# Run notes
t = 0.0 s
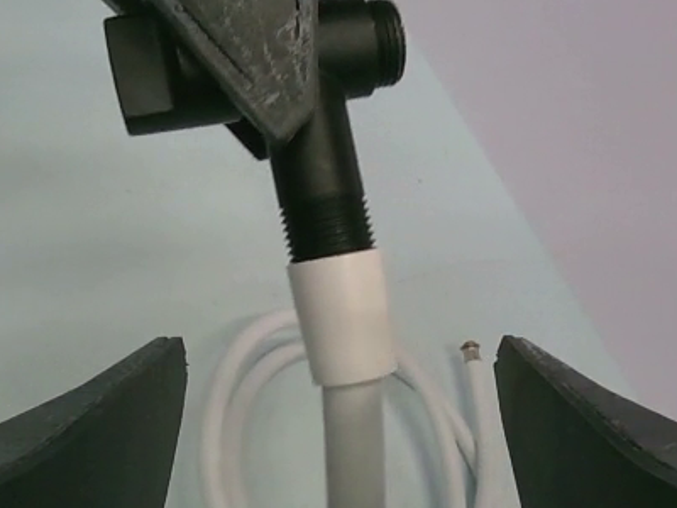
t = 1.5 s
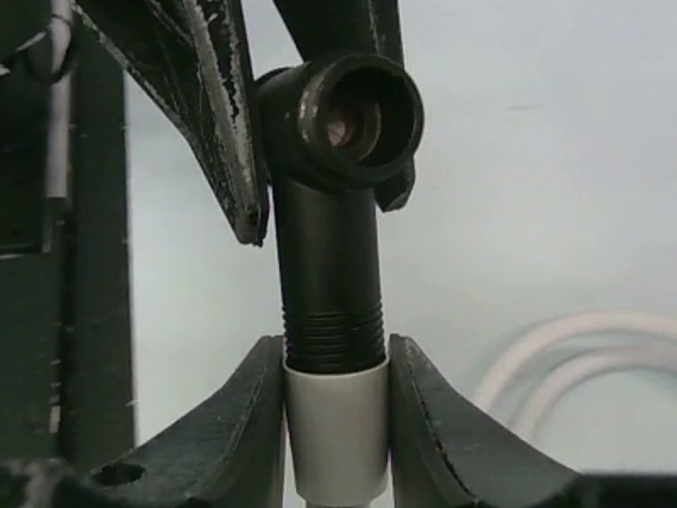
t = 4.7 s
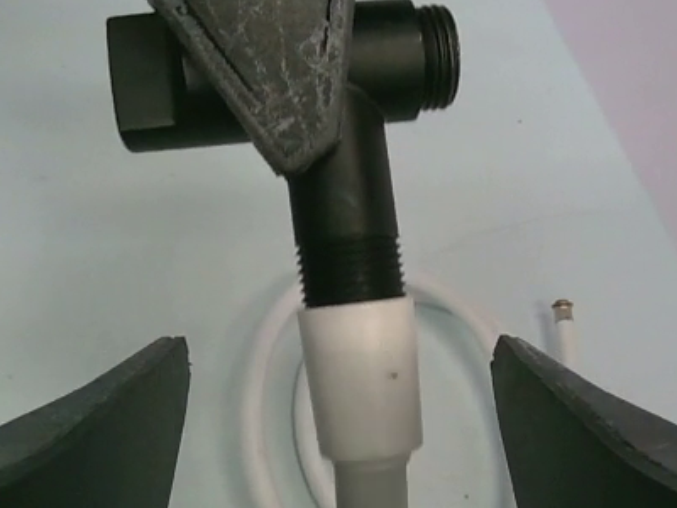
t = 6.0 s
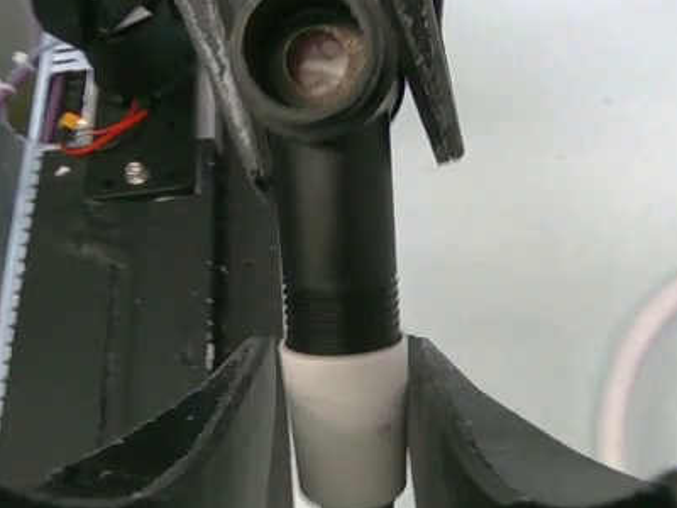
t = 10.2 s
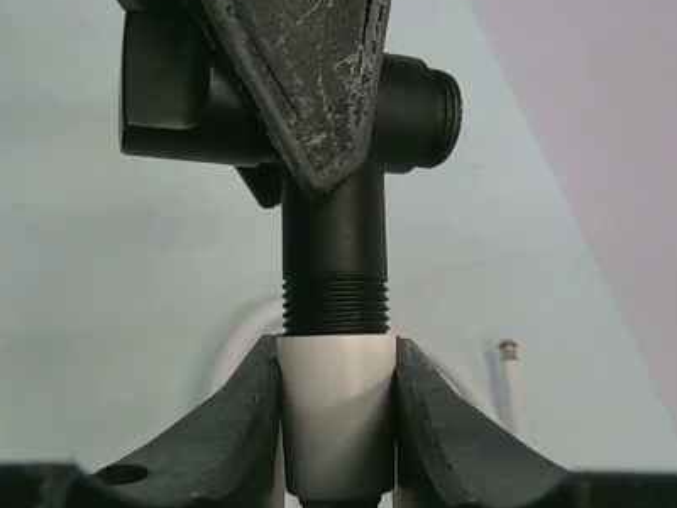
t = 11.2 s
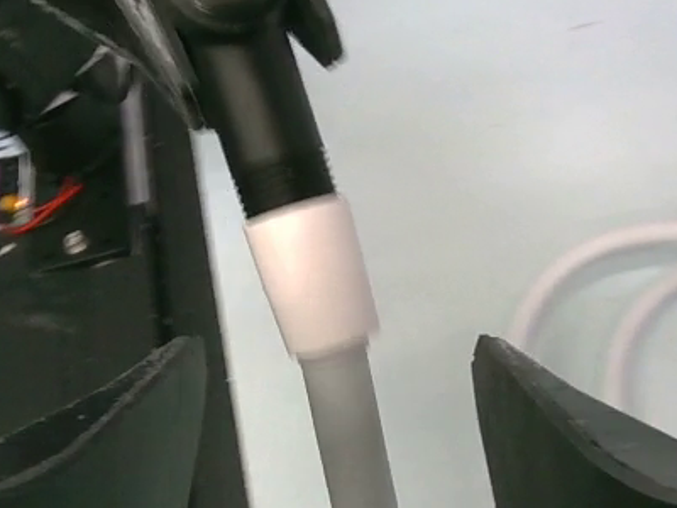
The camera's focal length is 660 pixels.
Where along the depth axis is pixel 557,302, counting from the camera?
39.6 centimetres
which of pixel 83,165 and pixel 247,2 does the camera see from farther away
Pixel 83,165
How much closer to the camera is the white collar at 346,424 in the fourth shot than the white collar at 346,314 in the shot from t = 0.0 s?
3.0 centimetres
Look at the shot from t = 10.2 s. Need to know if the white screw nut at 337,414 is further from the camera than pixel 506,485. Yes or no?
Yes
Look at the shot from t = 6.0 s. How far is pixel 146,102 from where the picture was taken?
43.6 centimetres
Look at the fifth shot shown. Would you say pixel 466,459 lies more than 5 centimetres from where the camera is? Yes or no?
Yes
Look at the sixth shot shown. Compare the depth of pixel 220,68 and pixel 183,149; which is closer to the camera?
Pixel 220,68
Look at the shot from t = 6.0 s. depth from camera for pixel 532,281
36.8 centimetres
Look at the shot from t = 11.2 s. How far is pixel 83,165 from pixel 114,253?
7.4 centimetres
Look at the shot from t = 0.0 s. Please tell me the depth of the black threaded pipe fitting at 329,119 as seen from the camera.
14.7 centimetres
